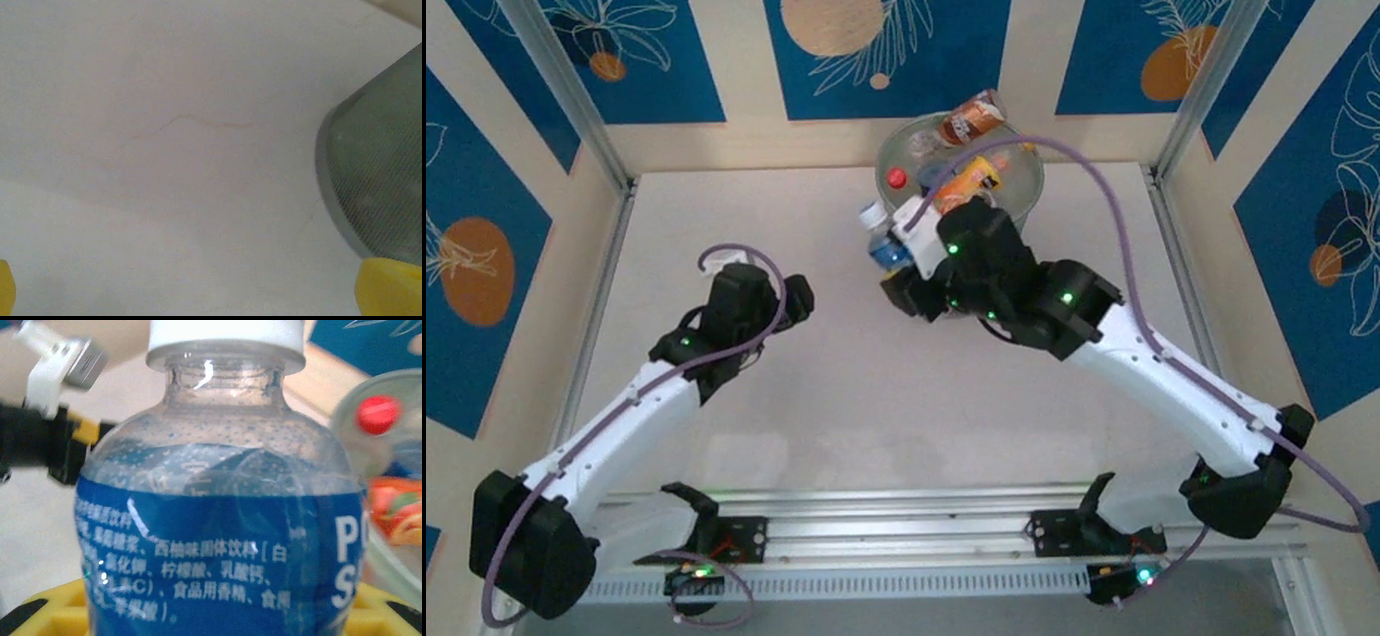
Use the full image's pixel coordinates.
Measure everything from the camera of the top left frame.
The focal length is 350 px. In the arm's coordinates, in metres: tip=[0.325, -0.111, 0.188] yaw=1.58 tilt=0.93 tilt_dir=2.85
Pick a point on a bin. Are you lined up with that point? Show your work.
Bin: pixel (402, 175)
Where the gripper would land if lowered straight down: (92, 293)
Gap right in the image: about 0.217 m
Gap up in the image: about 0.084 m
Image right, in the arm's axes = (cos(yaw), sin(yaw)) = (cos(1.58), sin(1.58)) = (-0.009, 1.000)
Image up, in the arm's axes = (-sin(yaw), cos(yaw)) = (-1.000, -0.009)
Move = gap right * image right + gap up * image up = 0.217 * (-0.009, 1.000) + 0.084 * (-1.000, -0.009) = (-0.086, 0.216) m
Target = tip + move = (0.325, -0.111) + (-0.086, 0.216) = (0.239, 0.105) m
Length of the move = sqrt((-0.086)^2 + 0.216^2) = 0.232 m
Lined up (within 0.02 m)? 0.232 >= 0.02, so no
